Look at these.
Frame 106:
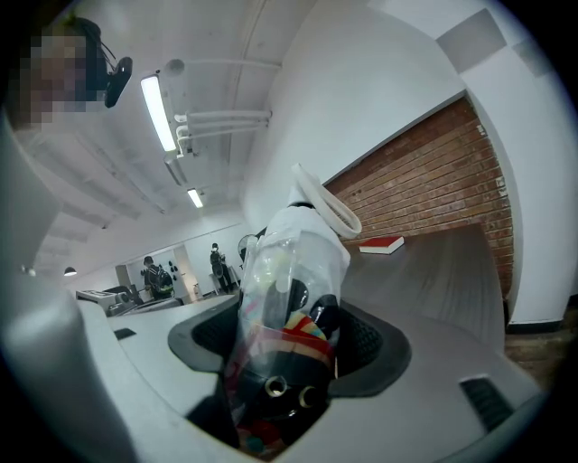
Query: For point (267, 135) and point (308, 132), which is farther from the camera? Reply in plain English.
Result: Point (267, 135) is further.
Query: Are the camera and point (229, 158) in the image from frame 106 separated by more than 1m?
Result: yes
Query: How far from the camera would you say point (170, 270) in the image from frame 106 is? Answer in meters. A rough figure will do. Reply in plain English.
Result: Maybe 5.2m.
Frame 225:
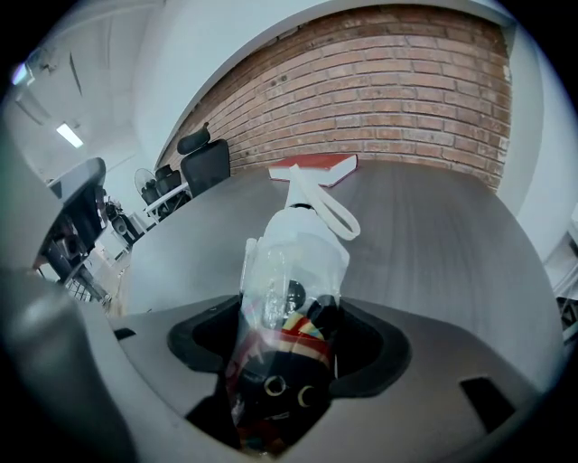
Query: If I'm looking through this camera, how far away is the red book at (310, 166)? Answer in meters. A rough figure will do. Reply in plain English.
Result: 0.4m or so.
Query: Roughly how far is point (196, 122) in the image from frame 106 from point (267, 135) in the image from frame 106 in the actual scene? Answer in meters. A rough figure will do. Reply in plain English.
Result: Approximately 1.1m.
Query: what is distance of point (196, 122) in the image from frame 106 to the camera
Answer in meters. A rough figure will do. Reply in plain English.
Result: Around 1.4m.
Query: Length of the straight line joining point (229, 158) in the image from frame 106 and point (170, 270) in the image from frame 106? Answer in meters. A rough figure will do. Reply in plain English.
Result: The distance is about 6.1m.
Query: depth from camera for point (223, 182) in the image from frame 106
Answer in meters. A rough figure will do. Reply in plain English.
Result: Estimated at 3.9m.
